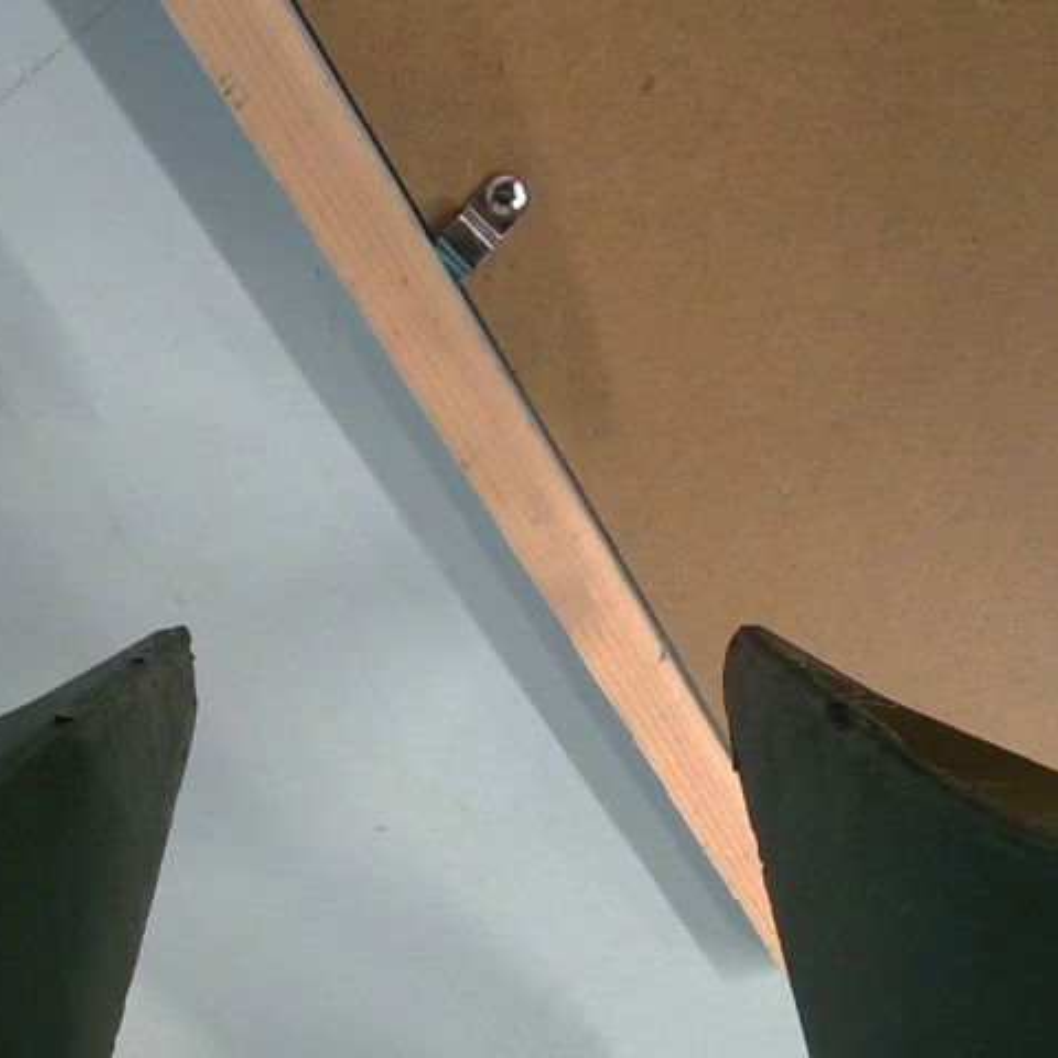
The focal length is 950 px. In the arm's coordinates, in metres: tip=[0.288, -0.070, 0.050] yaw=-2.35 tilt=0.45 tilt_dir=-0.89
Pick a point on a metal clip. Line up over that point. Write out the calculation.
Metal clip: at (490, 214)
Where the gripper would land: (447, 539)
Offset right in the picture ~ 0.006 m
Offset up in the picture ~ 0.062 m
Picture right, in the arm's axes = (cos(yaw), sin(yaw)) = (cos(-2.35), sin(-2.35)) = (-0.703, -0.711)
Picture up, in the arm's axes = (-sin(yaw), cos(yaw)) = (0.711, -0.703)
Move = offset right * picture right + offset up * picture up = 0.006 * (-0.703, -0.711) + 0.062 * (0.711, -0.703) = (0.040, -0.048) m
Target = tip + move = (0.288, -0.070) + (0.040, -0.048) = (0.328, -0.118) m
Distance to move = sqrt(0.040**2 + (-0.048)**2) = 0.062 m
Lined up before the move (within 0.02 m)? 0.062 >= 0.02, so no
